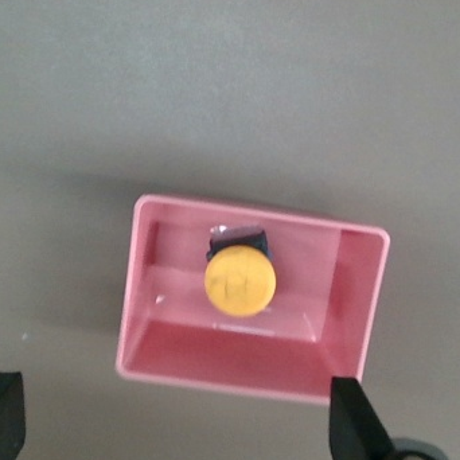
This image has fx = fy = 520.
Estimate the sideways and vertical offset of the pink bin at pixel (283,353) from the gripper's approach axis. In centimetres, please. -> 5.8 centimetres to the right, 6.6 centimetres down.
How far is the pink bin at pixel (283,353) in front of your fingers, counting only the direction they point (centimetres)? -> Around 18.3 centimetres.
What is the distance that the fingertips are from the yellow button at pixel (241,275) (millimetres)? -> Around 119 millimetres.
